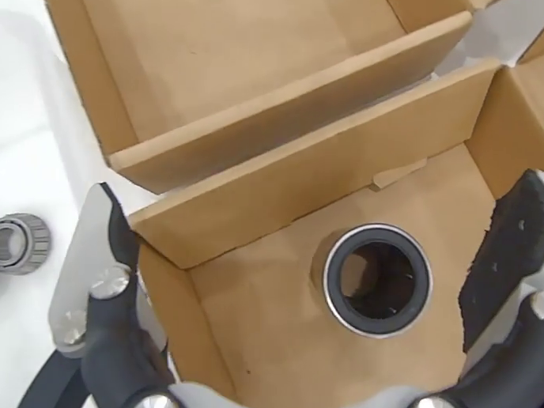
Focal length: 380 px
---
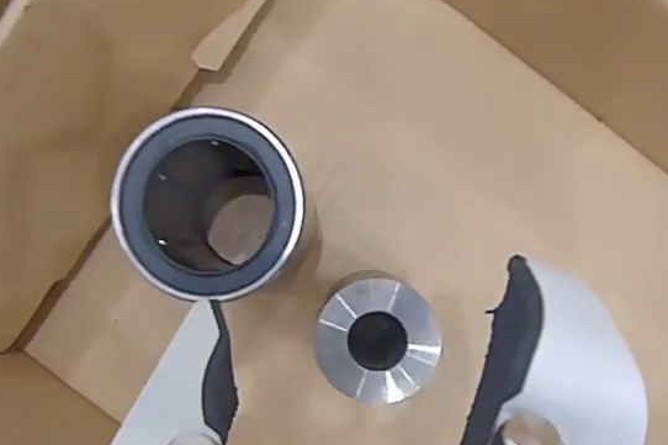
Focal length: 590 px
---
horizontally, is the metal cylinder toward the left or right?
Left

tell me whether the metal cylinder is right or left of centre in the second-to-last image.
Right

